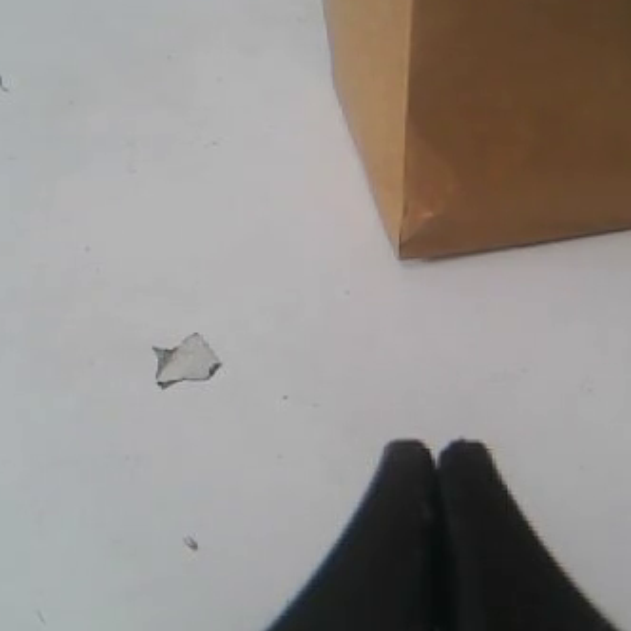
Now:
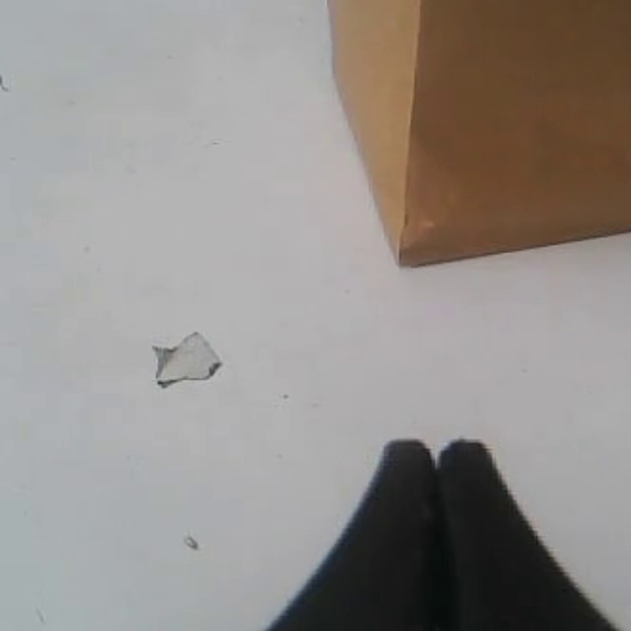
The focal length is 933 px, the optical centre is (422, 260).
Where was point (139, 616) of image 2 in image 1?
[138, 617]
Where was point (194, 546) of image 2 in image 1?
[194, 546]
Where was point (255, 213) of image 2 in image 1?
[254, 213]
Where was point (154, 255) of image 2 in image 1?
[153, 255]
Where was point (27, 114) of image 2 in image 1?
[26, 115]
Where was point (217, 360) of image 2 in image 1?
[217, 360]
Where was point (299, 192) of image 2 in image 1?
[298, 192]
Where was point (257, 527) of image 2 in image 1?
[256, 527]
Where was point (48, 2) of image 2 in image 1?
[47, 2]
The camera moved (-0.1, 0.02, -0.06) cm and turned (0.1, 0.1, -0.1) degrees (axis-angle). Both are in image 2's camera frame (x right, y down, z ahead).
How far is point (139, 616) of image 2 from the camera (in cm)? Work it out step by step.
Same point in image 1: (138, 617)
Lens distortion: small
With the camera's turn undone = (138, 617) rotated by (-0.1, -0.1, 0.1) degrees = (135, 619)
Shift in x = 135 - 139 = -4 px, too small to triangulate
Depth by eye ≈ 24.0 cm
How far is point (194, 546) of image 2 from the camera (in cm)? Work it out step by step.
Same point in image 1: (194, 546)
Lens distortion: small
With the camera's turn undone = (194, 546) rotated by (-0.1, -0.1, 0.1) degrees = (192, 548)
Shift in x = 192 - 194 = -2 px, too small to triangulate
Depth by eye ≈ 25.5 cm
